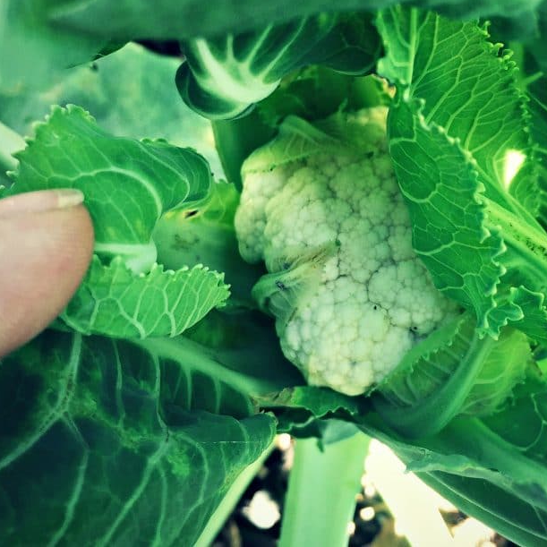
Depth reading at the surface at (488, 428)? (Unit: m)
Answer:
0.240 m
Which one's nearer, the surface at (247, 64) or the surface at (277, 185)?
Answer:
the surface at (247, 64)
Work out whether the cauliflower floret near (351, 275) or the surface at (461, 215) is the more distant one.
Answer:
the cauliflower floret near (351, 275)
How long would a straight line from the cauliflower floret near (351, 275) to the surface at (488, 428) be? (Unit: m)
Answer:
0.047 m
